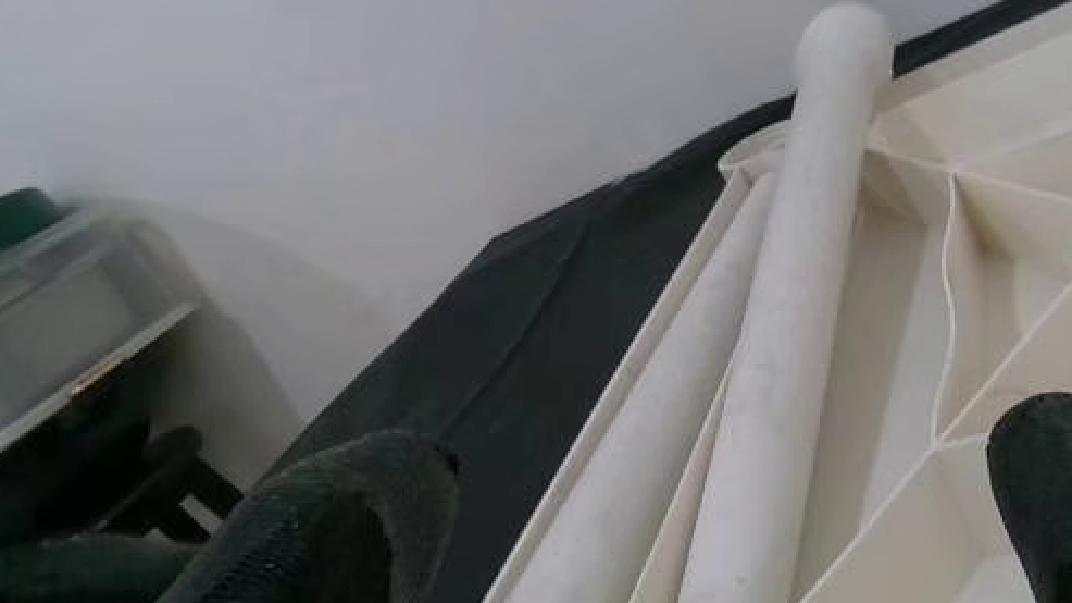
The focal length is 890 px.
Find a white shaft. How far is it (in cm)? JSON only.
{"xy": [736, 593], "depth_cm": 18.6}
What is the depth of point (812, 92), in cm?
36.6
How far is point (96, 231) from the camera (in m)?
0.88
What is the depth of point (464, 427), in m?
0.45
